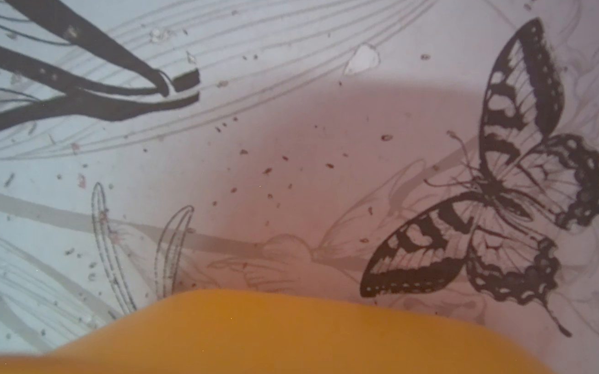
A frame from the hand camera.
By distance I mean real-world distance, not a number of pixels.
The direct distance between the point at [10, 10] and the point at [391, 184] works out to 132 mm.
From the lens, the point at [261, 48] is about 100 mm away.
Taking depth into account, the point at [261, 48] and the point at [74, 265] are 91 mm apart.
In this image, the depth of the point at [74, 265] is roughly 113 mm.
